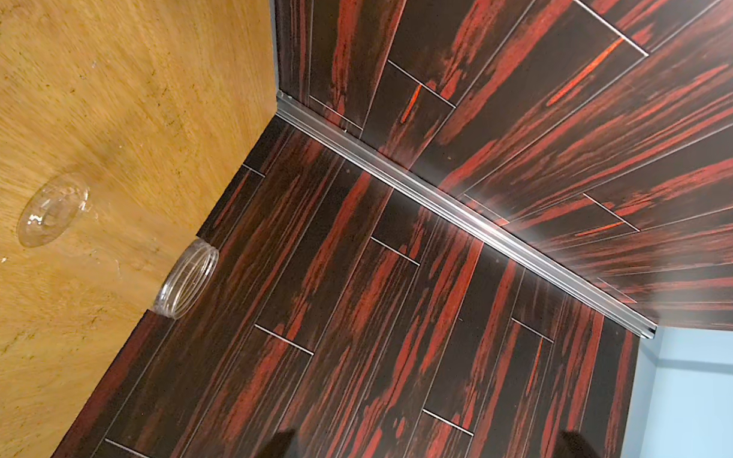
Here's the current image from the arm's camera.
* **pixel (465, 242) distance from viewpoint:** 32.9 inches
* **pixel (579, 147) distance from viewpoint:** 19.1 inches
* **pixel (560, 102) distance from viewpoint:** 17.3 inches
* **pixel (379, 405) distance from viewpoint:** 29.0 inches
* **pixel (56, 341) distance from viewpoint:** 18.3 inches
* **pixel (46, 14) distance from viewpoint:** 10.1 inches
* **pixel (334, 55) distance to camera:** 23.5 inches
